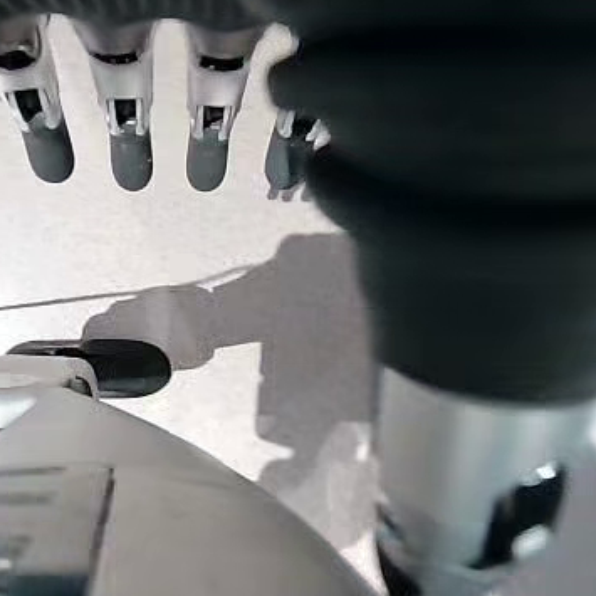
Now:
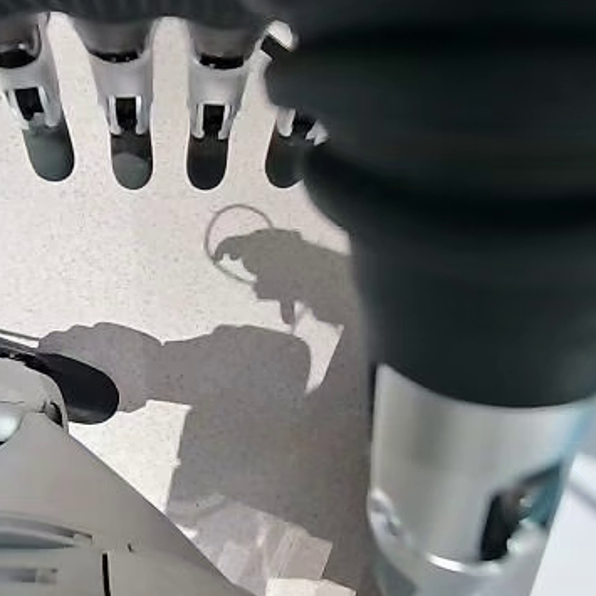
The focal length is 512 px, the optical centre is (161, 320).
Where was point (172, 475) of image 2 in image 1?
[254, 416]
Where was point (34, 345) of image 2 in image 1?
[75, 337]
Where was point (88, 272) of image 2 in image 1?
[98, 252]
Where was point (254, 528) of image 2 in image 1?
[351, 438]
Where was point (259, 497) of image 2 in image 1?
[346, 407]
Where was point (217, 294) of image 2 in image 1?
[232, 225]
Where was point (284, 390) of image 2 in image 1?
[335, 294]
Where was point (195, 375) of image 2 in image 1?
[239, 311]
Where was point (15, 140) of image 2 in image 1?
out of view
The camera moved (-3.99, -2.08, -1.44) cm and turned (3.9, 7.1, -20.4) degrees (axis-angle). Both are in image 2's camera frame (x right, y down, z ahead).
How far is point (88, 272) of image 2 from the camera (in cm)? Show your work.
Match in image 1: (98, 252)
Lens distortion: small
With the camera's turn undone = (98, 252) rotated by (-3.9, -7.1, 20.4) degrees = (57, 256)
Shift in x = 57 − 88 = -31 px
Pixels from centre = 57 − 161 = -104 px
Depth = (focal length × move right − pixels from centre × move ahead) ÷ shift = (512 × (-3.99) − (-104) × (-1.44)) ÷ (-31) = (-2042.88 − 149.76) ÷ (-31) = -2192.64 ÷ (-31) = 70.7 cm
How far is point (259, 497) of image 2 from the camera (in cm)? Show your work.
Match in image 1: (346, 407)
Lens distortion: small
With the camera's turn undone = (346, 407) rotated by (-3.9, -7.1, 20.4) degrees = (234, 487)
Shift in x = 234 − 259 = -25 px
Pixels from centre = 234 − 161 = 73 px
Depth = (focal length × move right − pixels from centre × move ahead) ÷ shift = (512 × (-3.99) − 73 × (-1.44)) ÷ (-25) = (-2042.88 − (-105.12)) ÷ (-25) = -1937.76 ÷ (-25) = 77.5 cm
